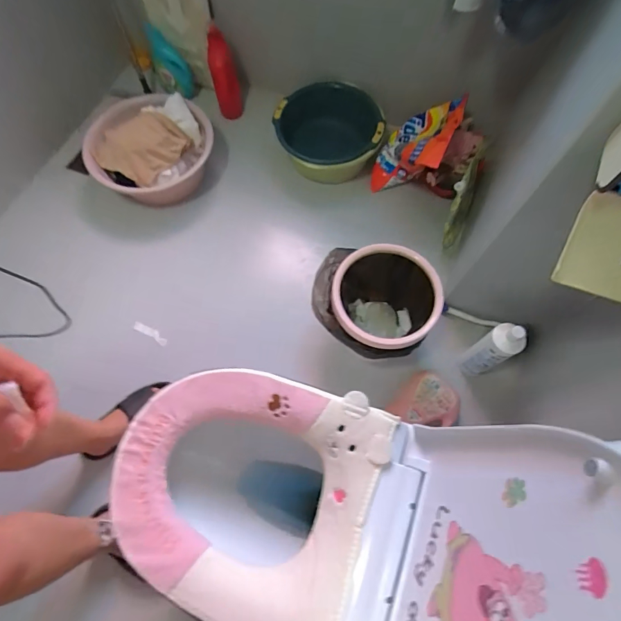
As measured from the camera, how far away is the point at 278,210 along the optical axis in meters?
1.458

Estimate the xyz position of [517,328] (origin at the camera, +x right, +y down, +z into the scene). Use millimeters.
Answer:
(457, 41, 862)

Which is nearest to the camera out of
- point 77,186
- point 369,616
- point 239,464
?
point 369,616

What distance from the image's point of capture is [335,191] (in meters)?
1.418

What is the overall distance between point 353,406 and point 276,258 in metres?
0.804

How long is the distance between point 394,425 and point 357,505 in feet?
0.454

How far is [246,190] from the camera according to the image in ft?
4.785

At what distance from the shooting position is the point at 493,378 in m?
1.150

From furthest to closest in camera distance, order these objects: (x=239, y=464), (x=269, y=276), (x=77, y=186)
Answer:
(x=77, y=186) → (x=269, y=276) → (x=239, y=464)

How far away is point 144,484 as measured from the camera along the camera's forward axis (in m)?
0.625

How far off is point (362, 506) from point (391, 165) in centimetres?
106.4

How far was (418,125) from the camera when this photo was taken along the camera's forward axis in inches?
49.87

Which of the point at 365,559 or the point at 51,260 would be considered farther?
the point at 51,260

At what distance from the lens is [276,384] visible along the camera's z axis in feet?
2.220

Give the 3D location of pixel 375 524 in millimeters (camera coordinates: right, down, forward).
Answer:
(100, 329, 601)

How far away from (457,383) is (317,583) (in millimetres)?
810

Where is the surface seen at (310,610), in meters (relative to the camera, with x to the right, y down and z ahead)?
(0.000, 0.427, 0.555)

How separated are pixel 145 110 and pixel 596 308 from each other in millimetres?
1441

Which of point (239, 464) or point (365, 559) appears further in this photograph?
point (239, 464)

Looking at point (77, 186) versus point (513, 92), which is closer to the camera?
point (513, 92)

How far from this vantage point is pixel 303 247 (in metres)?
1.337

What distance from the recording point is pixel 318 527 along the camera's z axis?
61.9 centimetres

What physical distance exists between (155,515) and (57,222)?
125.5cm
